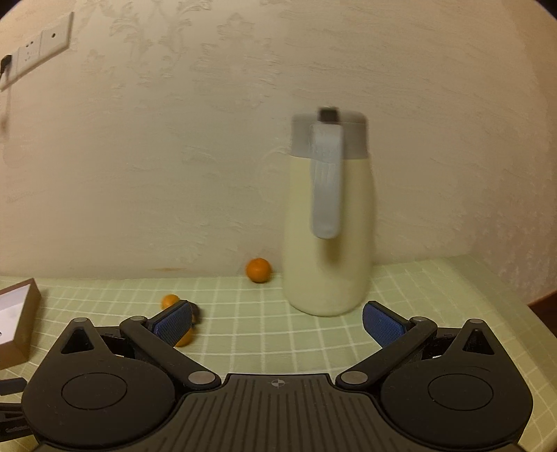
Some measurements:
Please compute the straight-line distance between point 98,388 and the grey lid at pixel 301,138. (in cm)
Around 30 cm
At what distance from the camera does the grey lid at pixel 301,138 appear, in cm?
Around 29 cm
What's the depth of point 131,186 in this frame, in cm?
Around 41 cm
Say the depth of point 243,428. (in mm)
Around 42 mm
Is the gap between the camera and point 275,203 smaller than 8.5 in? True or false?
False
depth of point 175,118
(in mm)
Around 365 mm
